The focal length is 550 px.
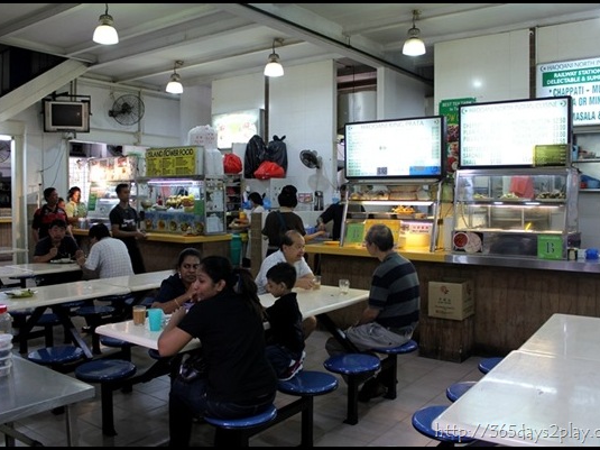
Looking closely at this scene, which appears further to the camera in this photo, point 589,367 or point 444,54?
point 444,54

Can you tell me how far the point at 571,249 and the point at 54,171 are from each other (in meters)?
9.30

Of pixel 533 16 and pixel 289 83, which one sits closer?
pixel 533 16

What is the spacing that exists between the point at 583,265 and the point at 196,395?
11.8ft

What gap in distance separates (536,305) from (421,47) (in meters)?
3.66

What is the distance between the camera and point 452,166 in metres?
8.05

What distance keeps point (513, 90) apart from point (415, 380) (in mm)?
4972

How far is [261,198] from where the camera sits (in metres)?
9.94

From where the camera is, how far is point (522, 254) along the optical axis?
5.22 meters

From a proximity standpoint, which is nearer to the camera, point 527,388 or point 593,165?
point 527,388

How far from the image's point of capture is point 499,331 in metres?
5.38

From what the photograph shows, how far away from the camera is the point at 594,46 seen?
7.34 meters

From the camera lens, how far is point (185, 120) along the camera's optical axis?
493 inches

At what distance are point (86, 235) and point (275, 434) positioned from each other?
660 cm

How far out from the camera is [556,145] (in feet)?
16.6

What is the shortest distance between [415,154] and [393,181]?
1.24 feet

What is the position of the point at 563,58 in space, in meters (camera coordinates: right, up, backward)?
(3.61, 2.27, -7.57)

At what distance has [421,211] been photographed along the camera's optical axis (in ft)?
20.0

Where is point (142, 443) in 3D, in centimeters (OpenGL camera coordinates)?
(-103, -143, -363)

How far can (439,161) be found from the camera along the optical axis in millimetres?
5782

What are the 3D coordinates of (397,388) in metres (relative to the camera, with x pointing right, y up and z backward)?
(0.81, -1.36, -4.60)

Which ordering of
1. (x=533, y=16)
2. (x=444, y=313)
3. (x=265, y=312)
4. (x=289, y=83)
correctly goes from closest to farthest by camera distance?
(x=265, y=312)
(x=444, y=313)
(x=533, y=16)
(x=289, y=83)

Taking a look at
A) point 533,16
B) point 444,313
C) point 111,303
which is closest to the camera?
point 444,313
